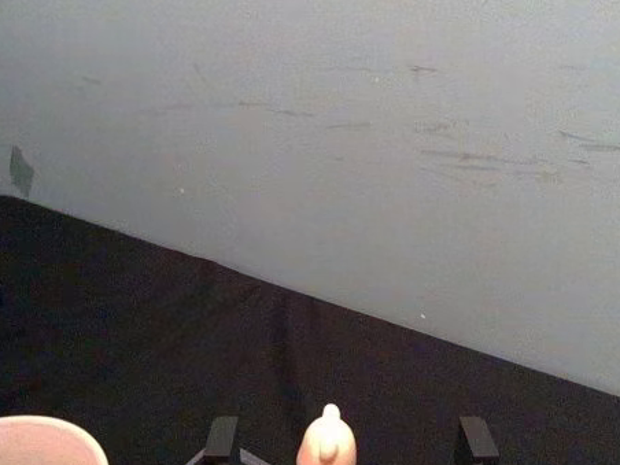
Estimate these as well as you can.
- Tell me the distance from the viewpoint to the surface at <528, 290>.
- about 0.406 meters
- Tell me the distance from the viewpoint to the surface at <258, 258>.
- about 0.565 meters
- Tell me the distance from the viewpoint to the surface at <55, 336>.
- about 0.485 meters
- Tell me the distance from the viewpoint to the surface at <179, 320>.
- about 0.498 meters
